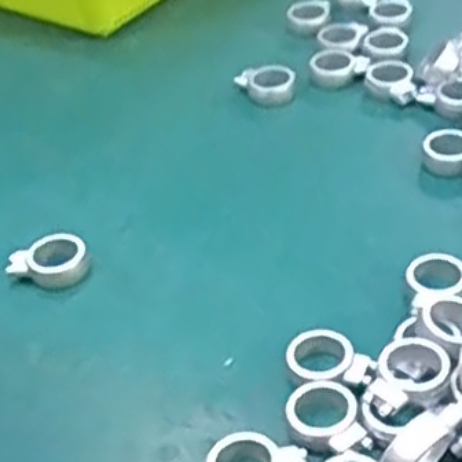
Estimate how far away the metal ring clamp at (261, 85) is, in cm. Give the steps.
Endpoints: (234, 84), (296, 76)
Real size ≈ 3.4 cm
Size in pixels = √((296 - 234)² + (84 - 76)²) = 63 px
Focal length ≈ 910 px
Distance from the camera = focal length × real size / size in pixels = 910 × 3.4 / 63 = 49.1 cm
